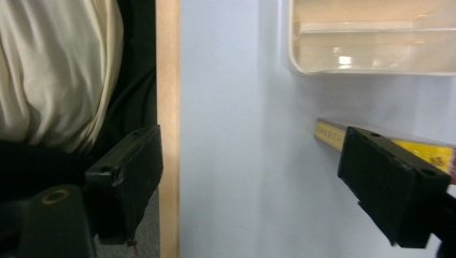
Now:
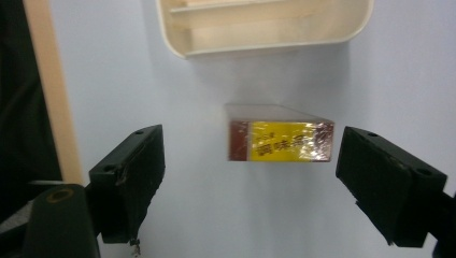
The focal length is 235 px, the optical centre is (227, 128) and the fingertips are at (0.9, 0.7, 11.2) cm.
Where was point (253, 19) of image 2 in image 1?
[362, 44]
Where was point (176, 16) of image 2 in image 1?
[302, 36]
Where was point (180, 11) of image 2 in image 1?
[313, 32]
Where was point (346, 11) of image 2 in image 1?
out of view
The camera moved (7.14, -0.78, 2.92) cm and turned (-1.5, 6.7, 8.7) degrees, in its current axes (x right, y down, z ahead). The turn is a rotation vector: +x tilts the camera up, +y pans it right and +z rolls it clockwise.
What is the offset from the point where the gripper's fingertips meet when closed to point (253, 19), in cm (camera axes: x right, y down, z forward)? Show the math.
In image 1: (362, 44)
Lens distortion: small
With the camera's turn undone = (362, 44) rotated by (1.5, -6.7, -8.7) degrees = (315, 25)
Parallax in x = 315 - 253 = 62 px
Pixels from centre = 315 - 227 = 88 px
Depth = (focal length * move right - pixels from centre * move ahead) / parallax = (235 * 7.14 - 88 * 2.92) / 62 = (1677.9 - 256.96) / 62 = 1420.94 / 62 = 22.9 cm
Right of the camera = (x - centre x) * depth / focal length = (253 - 227) * 22.9 / 235 = 2.5 cm
Down from the camera = (y - centre y) * depth / focal length = (19 - 128) * 22.9 / 235 = -10.6 cm
Offset = (right, down, depth) - fingertips = (2.5, -10.6, 22.9) - (0.9, 0.7, 11.2) = (1.6, -11.3, 11.7) cm
If I closed now, would that point be between the fingertips? no
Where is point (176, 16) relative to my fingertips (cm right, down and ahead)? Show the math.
In image 1: (302, 36)
Lens distortion: small
With the camera's turn undone = (302, 36) rotated by (1.5, -6.7, -8.7) degrees = (259, 23)
Parallax in x = 259 - 176 = 83 px
Pixels from centre = 259 - 227 = 32 px
Depth = (focal length * move right - pixels from centre * move ahead) / parallax = (235 * 7.14 - 32 * 2.92) / 83 = (1677.9 - 93.44) / 83 = 1584.46 / 83 = 19.1 cm
Right of the camera = (x - centre x) * depth / focal length = (176 - 227) * 19.1 / 235 = -4.1 cm
Down from the camera = (y - centre y) * depth / focal length = (16 - 128) * 19.1 / 235 = -9.1 cm
Offset = (right, down, depth) - fingertips = (-4.1, -9.1, 19.1) - (0.9, 0.7, 11.2) = (-5.0, -9.8, 7.9) cm
If I closed now, would that point be between the fingertips? no
